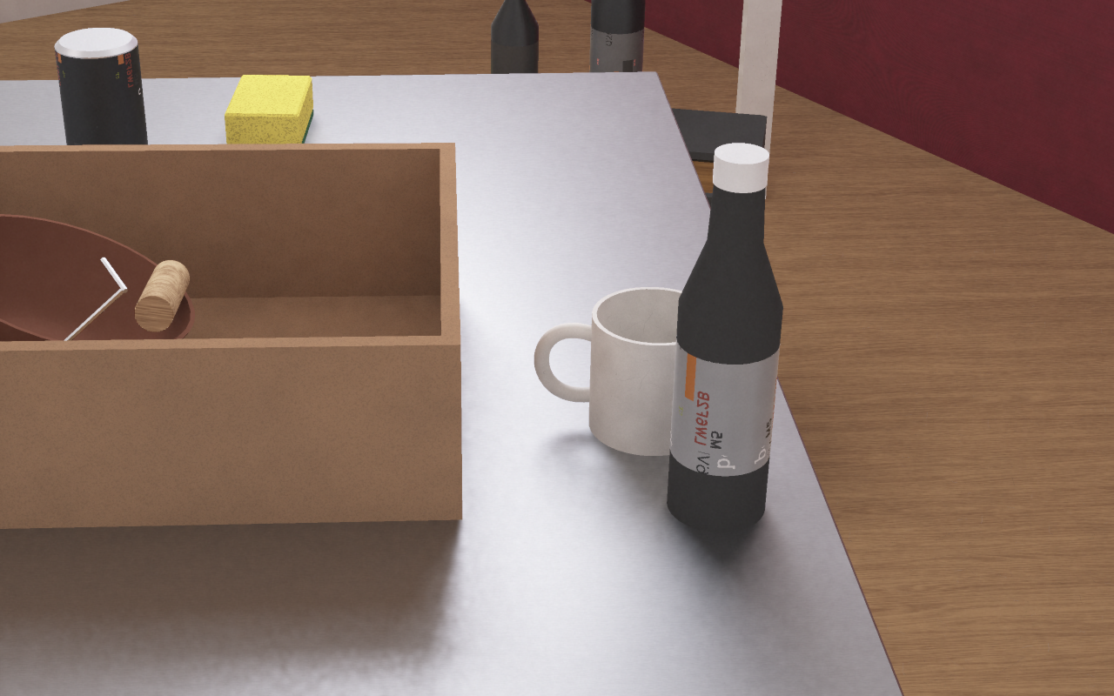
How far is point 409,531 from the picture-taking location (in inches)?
41.25

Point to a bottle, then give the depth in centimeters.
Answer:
(727, 357), 99.5 centimeters

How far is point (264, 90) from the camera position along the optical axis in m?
1.575

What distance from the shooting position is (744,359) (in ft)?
3.268

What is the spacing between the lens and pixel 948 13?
12.659 ft

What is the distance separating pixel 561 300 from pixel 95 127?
0.426m

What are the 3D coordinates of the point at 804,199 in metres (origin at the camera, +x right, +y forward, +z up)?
(0.530, 3.777, 0.318)

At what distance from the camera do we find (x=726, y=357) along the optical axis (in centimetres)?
99.5

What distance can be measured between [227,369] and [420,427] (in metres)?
0.116

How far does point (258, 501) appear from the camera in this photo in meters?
1.044

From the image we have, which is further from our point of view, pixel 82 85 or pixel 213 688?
pixel 82 85

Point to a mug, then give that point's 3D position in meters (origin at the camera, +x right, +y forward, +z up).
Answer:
[624,368], at (0.042, 1.100, -0.013)

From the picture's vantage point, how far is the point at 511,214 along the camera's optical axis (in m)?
1.444

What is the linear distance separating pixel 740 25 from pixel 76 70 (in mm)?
3190

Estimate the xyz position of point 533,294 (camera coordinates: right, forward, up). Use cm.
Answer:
(-1.8, 132.0, 4.0)

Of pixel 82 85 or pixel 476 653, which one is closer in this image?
pixel 476 653

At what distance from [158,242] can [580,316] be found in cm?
31.0

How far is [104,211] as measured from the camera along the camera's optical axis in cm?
126.0

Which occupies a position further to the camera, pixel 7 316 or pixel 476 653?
pixel 7 316
